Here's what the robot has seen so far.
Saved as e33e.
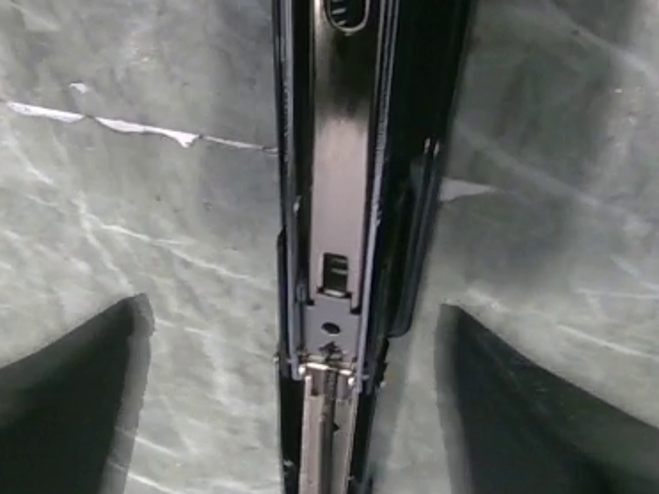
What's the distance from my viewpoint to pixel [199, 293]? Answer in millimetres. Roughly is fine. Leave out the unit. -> 188
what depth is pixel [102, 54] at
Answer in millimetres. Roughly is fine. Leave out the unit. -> 143
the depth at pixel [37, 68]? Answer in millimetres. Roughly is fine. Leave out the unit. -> 149
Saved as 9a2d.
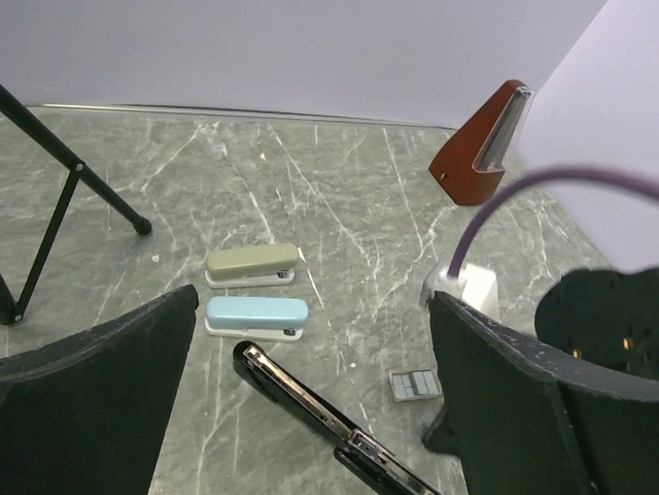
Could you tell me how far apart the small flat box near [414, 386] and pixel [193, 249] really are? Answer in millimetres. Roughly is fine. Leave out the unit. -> 306
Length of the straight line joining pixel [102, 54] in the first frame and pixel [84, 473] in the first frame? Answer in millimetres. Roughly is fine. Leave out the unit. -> 84
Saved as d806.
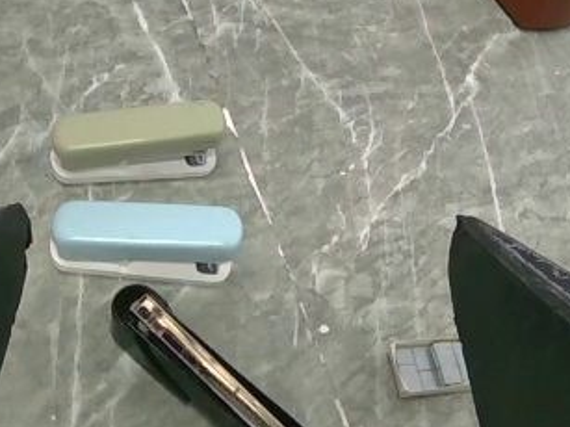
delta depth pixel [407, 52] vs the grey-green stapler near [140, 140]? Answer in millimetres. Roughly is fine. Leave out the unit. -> 184
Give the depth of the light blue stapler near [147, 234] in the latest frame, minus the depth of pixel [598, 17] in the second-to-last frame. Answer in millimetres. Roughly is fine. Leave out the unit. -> -371
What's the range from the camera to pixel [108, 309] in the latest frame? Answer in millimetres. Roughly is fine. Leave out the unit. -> 417
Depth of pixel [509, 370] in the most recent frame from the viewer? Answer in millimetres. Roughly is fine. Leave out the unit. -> 115
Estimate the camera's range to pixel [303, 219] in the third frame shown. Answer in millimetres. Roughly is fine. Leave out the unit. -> 491
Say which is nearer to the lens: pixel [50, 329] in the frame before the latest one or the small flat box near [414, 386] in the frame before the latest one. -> pixel [50, 329] in the frame before the latest one
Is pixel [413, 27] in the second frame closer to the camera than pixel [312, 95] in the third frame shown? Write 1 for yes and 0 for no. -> 0
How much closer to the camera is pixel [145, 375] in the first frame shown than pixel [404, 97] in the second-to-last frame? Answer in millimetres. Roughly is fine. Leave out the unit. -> 588
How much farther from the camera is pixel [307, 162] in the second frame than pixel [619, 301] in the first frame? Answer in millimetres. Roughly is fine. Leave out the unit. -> 508
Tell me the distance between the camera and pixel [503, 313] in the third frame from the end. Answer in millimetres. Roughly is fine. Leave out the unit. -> 167
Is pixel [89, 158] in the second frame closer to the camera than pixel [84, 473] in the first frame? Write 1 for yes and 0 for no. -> 0
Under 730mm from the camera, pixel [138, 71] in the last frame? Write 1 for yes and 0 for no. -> 1
